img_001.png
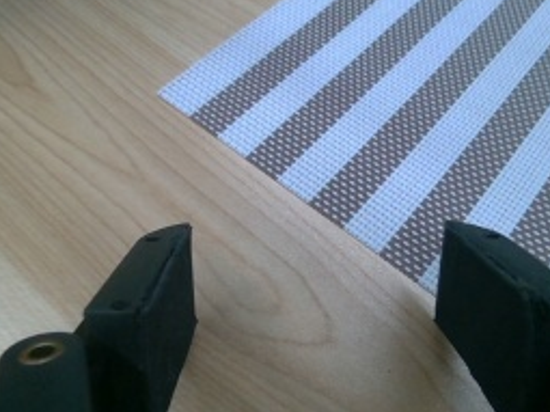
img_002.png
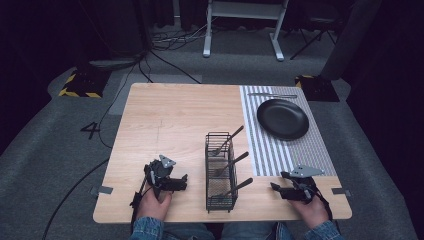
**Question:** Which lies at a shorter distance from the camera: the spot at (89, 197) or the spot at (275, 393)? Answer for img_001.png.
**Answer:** The spot at (275, 393), by the look of it.

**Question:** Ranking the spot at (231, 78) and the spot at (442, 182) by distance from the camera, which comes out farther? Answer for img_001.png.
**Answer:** The spot at (231, 78) is the more distant one.

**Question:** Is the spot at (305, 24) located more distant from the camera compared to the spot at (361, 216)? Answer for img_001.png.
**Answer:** Yes

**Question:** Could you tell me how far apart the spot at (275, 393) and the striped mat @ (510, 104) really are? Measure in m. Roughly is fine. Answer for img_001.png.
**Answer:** The distance is about 0.11 m.

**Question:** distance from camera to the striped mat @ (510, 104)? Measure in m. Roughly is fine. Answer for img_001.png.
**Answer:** 0.14 m.

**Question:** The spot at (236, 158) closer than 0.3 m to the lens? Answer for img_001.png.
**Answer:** Yes

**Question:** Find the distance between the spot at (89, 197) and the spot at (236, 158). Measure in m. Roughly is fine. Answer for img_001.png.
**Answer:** About 0.04 m apart.

